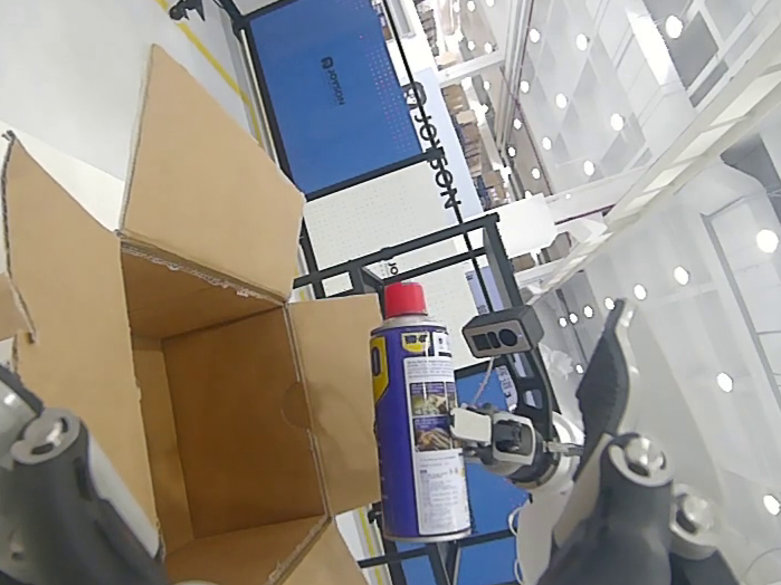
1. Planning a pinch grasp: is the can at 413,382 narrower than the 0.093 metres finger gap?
yep
